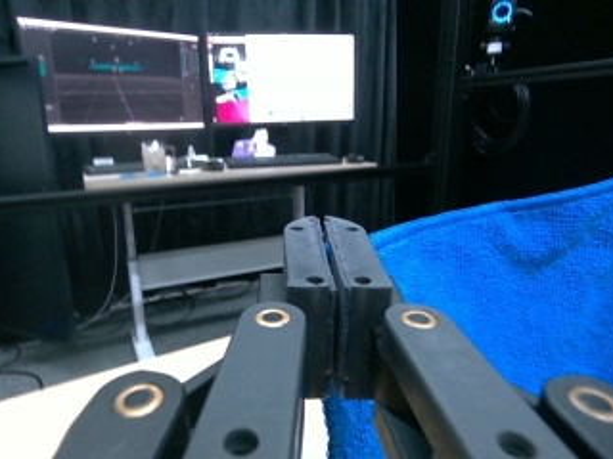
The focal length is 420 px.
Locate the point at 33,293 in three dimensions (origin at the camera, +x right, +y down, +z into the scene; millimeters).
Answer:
(-993, 234, 1443)

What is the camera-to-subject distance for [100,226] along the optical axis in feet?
6.008

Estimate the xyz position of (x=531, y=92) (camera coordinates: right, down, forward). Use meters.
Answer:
(0.691, -0.422, 1.321)

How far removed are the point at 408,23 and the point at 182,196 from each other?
0.923 meters

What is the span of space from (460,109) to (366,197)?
1.173m

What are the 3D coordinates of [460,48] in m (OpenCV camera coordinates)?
(0.496, -0.585, 1.372)

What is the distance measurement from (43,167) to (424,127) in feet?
4.231

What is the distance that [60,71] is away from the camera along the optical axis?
131.3 centimetres

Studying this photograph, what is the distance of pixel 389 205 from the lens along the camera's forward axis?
268.1 cm

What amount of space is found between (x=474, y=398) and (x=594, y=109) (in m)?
1.401

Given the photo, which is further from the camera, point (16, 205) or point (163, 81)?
point (163, 81)

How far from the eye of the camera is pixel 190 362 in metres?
0.494

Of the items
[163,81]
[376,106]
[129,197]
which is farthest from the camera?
[376,106]

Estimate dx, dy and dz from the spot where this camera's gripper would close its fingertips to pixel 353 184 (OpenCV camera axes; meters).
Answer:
(0.274, -0.272, 2.411)

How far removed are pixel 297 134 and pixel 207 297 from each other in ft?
3.249

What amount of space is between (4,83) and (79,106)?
8.93 inches

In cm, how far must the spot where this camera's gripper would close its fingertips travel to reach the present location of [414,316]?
4.3

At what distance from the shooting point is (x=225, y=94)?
5.400 ft

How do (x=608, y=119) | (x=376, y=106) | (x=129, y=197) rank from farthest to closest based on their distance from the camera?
(x=376, y=106), (x=608, y=119), (x=129, y=197)

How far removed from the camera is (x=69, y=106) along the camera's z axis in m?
1.345

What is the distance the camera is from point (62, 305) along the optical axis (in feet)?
4.587

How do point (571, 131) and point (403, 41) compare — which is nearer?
point (571, 131)

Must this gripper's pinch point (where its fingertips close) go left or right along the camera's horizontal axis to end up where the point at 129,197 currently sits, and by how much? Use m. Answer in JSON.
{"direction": "left", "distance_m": 0.445}

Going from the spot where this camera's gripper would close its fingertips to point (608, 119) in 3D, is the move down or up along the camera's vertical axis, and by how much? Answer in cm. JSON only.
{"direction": "up", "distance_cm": 29.6}

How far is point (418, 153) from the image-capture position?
1510 mm

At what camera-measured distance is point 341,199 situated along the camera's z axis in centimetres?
250.8

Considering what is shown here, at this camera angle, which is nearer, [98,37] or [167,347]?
[98,37]
